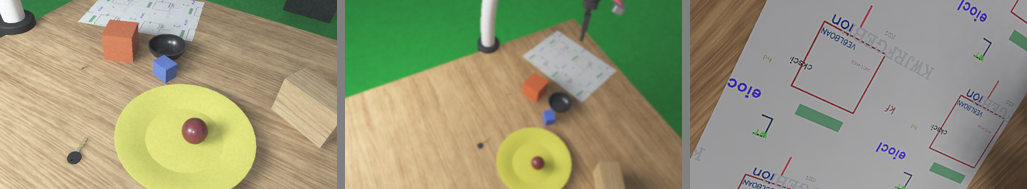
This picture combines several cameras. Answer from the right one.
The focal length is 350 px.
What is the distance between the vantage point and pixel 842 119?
0.815 feet

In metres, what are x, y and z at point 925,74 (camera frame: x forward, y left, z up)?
(0.254, -0.049, 0.014)

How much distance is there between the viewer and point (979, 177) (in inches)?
11.64

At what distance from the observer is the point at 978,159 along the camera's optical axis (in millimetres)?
289

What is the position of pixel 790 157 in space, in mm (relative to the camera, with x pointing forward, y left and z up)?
(247, 49, -45)

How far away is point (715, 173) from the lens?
23.7 cm

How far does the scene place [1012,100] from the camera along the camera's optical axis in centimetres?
28.0

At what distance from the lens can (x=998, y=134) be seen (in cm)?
28.6

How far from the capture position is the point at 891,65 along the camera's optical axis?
0.804ft

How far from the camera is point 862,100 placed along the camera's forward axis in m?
0.248

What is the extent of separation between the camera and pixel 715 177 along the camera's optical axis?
0.780ft
